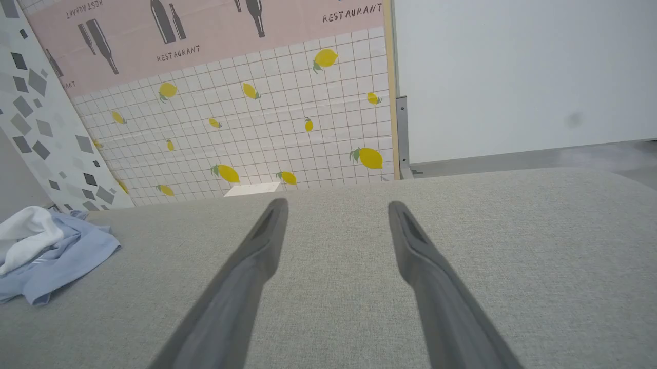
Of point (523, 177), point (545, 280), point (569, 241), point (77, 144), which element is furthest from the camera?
point (77, 144)

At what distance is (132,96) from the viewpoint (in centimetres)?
92.9

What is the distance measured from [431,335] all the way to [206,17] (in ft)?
3.263

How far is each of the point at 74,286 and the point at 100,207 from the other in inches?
49.17

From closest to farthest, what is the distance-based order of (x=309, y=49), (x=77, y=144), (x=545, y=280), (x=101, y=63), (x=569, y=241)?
(x=545, y=280) < (x=569, y=241) < (x=309, y=49) < (x=101, y=63) < (x=77, y=144)

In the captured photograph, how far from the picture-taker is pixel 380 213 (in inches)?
13.61

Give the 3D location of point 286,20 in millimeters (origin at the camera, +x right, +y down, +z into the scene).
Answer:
(-131, -493, 750)

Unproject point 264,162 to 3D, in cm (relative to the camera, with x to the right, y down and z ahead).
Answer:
(-25.9, -8.6, 99.1)

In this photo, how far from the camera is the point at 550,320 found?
7.63 inches

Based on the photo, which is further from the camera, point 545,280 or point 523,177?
point 523,177

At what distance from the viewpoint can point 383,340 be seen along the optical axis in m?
0.191

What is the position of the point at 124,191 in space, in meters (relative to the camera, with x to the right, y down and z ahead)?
(-0.974, 0.034, 1.168)

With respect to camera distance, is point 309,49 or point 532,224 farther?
point 309,49

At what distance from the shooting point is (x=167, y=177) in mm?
1093

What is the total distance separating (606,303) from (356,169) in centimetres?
77.8

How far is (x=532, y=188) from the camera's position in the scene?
35.0 centimetres

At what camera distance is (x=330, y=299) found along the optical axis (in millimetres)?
233

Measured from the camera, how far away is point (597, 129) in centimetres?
92.1

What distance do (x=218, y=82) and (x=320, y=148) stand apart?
42.0cm

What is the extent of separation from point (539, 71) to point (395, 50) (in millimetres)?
514

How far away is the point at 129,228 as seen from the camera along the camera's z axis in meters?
0.436

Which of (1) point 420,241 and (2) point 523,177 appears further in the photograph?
(2) point 523,177

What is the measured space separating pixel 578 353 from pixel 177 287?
36.8 cm
